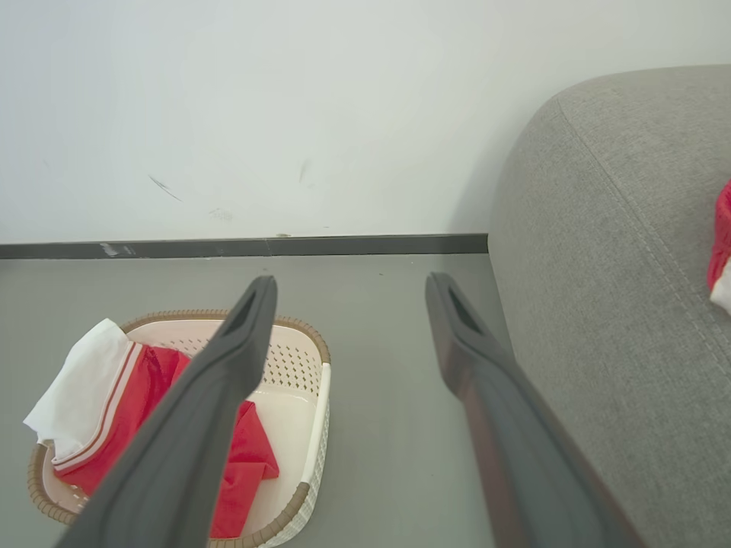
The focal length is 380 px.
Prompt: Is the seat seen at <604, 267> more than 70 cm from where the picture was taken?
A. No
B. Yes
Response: A.

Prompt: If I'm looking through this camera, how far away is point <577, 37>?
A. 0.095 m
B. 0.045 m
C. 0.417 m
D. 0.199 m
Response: C.

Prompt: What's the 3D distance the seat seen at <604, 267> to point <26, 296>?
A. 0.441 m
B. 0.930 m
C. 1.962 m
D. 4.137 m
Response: B.

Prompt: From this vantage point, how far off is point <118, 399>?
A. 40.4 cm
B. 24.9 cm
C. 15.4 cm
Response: A.

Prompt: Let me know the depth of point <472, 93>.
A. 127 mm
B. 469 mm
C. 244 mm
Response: B.

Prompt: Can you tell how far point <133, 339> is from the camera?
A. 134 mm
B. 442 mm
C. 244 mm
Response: B.

